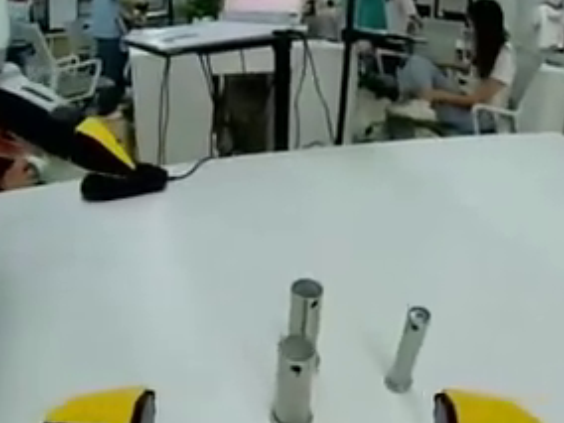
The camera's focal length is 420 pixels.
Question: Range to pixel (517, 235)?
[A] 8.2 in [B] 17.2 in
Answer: [B]

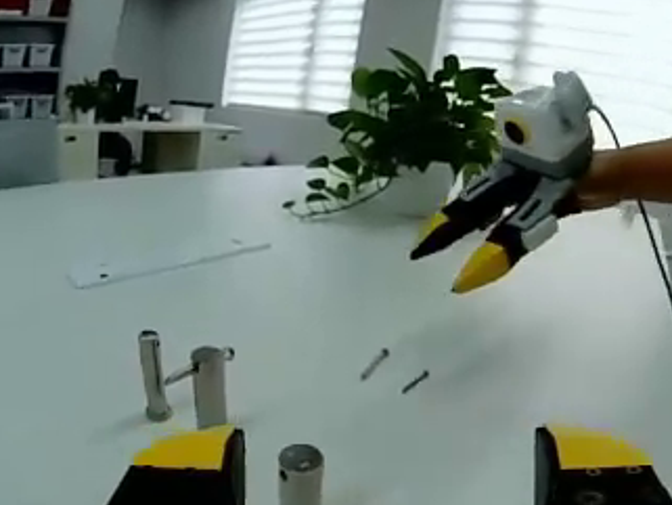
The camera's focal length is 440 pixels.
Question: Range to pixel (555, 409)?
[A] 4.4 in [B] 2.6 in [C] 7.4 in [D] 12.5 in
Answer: [D]

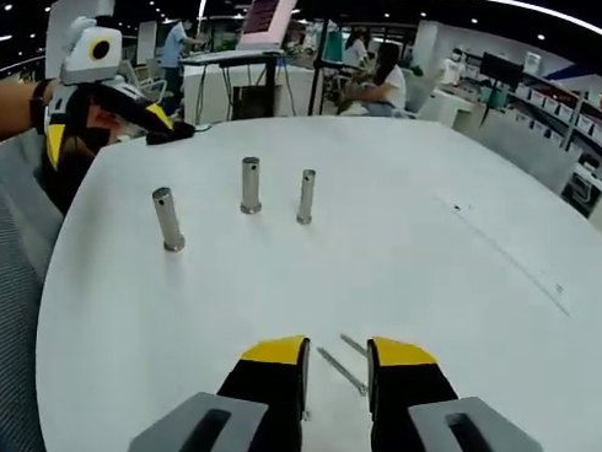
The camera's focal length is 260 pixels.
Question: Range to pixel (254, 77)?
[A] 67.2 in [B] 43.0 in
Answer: [A]

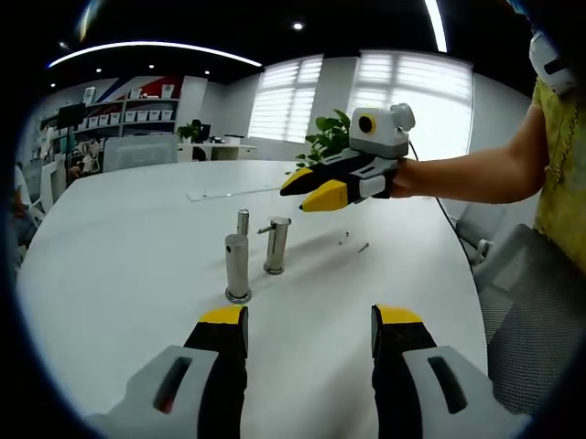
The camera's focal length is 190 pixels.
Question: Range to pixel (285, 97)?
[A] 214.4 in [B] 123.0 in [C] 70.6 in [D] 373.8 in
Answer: [B]

